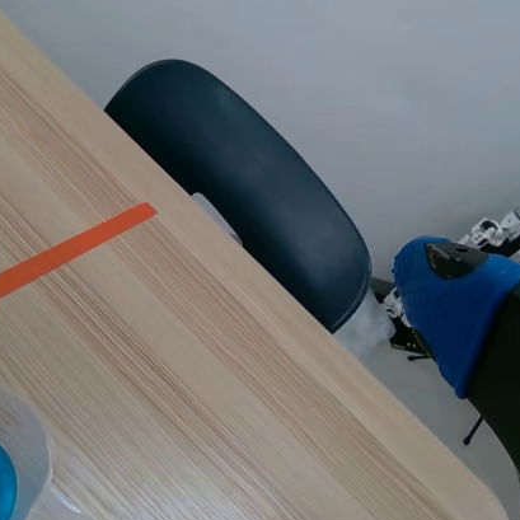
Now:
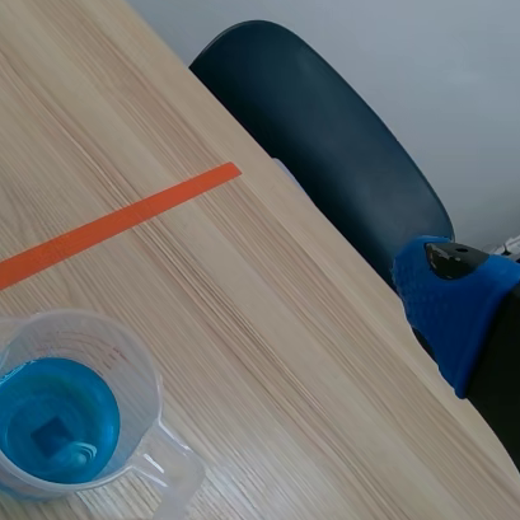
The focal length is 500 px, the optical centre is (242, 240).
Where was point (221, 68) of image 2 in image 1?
[137, 108]
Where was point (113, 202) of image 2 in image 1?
[19, 253]
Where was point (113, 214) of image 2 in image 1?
[19, 265]
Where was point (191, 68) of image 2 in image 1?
[106, 110]
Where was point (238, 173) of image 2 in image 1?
[154, 213]
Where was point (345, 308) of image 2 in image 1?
[265, 341]
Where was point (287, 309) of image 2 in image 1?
[206, 347]
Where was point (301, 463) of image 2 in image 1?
[221, 505]
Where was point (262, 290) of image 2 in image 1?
[179, 330]
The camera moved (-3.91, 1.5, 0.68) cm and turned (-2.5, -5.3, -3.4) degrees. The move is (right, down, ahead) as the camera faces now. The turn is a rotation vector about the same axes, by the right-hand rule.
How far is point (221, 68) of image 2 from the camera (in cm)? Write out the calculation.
In image 1: (137, 108)
Lens distortion: small
With the camera's turn undone = (137, 108) rotated by (2.5, 5.3, 3.4) degrees = (192, 82)
Shift in x = 192 - 221 = -29 px
Pixels from centre = 192 - 242 = -50 px
Depth = (focal length * move right - pixels from centre * move ahead) / shift = (500 * (-3.91) - (-50) * 0.68) / (-29) = (-1955 - (-34)) / (-29) = -1921 / (-29) = 66.2 cm
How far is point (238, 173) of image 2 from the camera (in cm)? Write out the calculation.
In image 1: (154, 213)
Lens distortion: small
With the camera's turn undone = (154, 213) rotated by (2.5, 5.3, 3.4) degrees = (203, 188)
Shift in x = 203 - 238 = -35 px
Pixels from centre = 203 - 242 = -39 px
Depth = (focal length * move right - pixels from centre * move ahead) / shift = (500 * (-3.91) - (-39) * 0.68) / (-35) = (-1955 - (-26.52)) / (-35) = -1928.48 / (-35) = 55.1 cm
